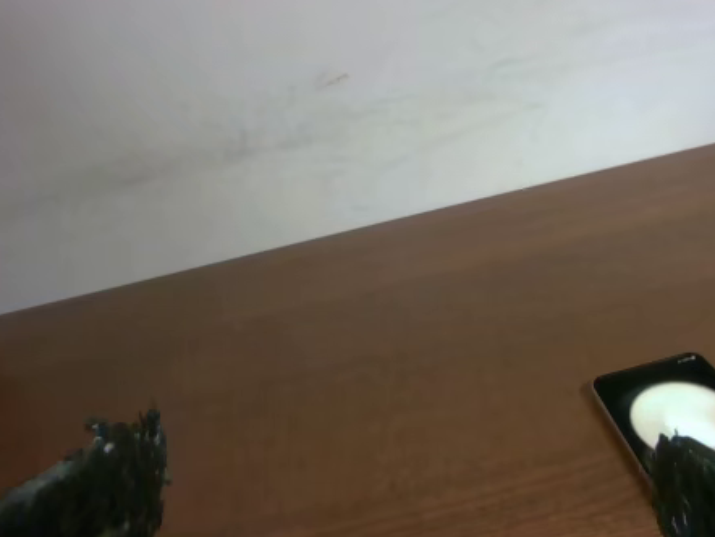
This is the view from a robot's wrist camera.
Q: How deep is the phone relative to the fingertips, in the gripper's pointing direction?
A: about 0.190 m
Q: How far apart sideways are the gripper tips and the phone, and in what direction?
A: 0.121 m to the right
